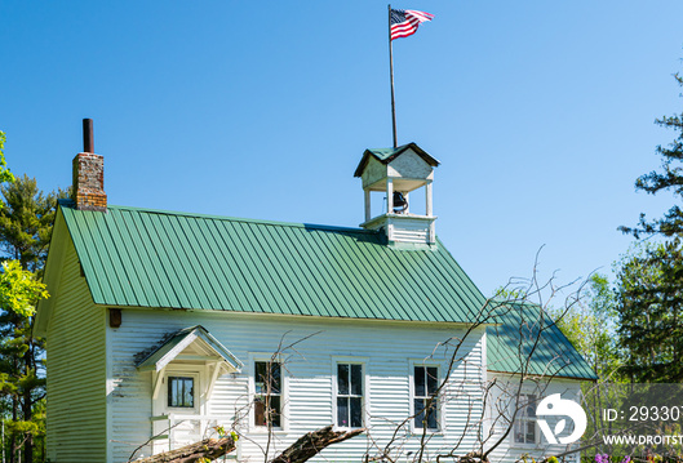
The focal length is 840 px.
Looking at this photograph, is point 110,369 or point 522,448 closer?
point 110,369

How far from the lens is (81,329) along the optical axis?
19.8m

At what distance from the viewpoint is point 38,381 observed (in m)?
31.8

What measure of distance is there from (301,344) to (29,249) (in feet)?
64.6

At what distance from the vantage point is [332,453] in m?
19.8

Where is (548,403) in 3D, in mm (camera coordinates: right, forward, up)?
(5554, 22998, -4624)

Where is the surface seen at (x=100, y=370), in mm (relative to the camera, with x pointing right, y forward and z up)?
(-5263, 18195, -3040)

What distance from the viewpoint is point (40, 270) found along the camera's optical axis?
114 feet

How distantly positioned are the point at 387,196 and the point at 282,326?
235 inches

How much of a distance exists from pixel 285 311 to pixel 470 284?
5922 mm

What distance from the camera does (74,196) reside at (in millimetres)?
20515

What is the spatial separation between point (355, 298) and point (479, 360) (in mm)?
3687

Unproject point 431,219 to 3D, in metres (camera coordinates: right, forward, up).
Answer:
(2.57, 24.16, 0.33)

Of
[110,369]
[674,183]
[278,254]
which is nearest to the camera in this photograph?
[110,369]

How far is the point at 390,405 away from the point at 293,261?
14.3 ft

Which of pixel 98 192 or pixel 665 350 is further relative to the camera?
pixel 665 350

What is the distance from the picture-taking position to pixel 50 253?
2167 cm

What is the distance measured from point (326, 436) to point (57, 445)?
15155 millimetres

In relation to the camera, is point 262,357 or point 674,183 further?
point 674,183

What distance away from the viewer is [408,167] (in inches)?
946

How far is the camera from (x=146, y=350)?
1789 cm

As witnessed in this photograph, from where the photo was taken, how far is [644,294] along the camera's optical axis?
2699 cm

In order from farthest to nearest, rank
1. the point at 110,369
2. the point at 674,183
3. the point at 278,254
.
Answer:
the point at 674,183
the point at 278,254
the point at 110,369
